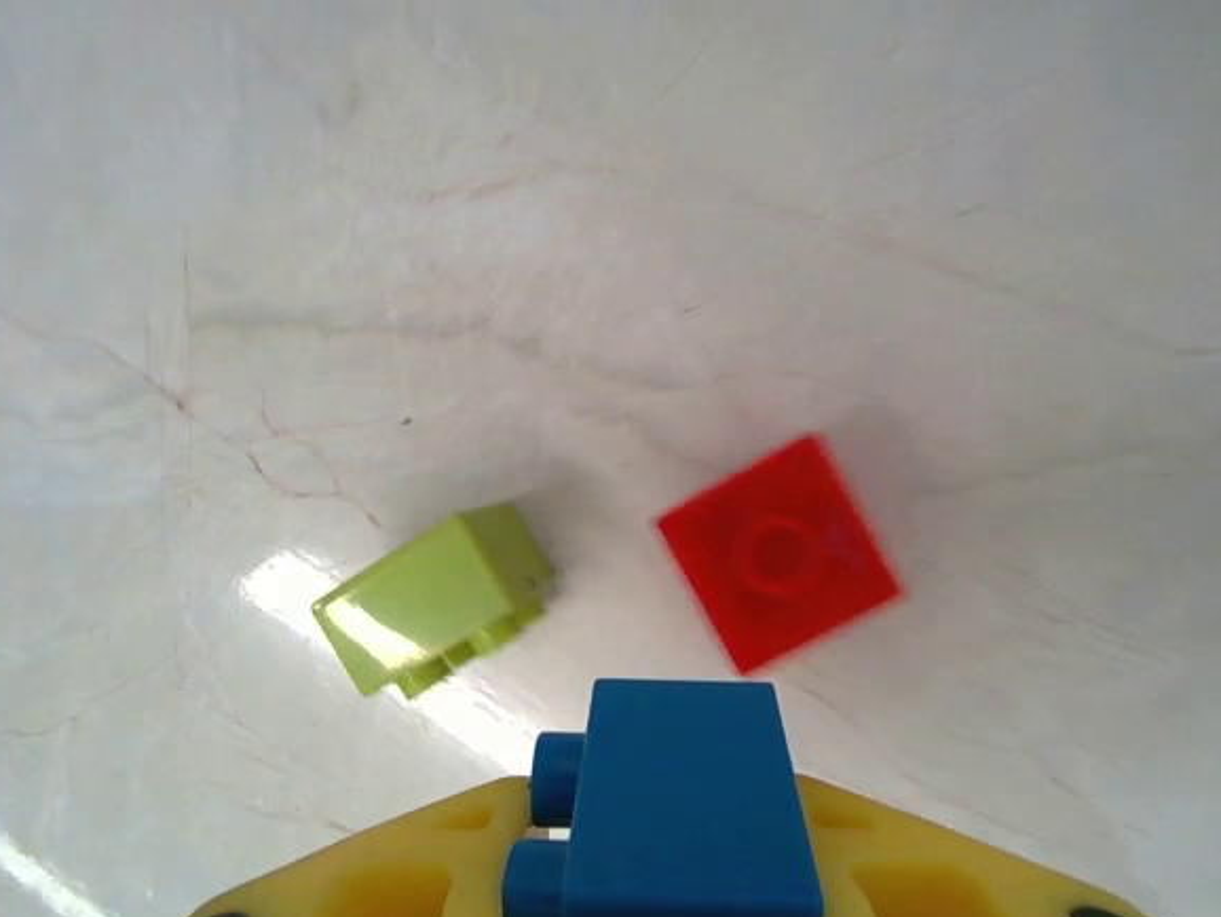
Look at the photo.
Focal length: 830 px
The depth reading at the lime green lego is 6 inches.
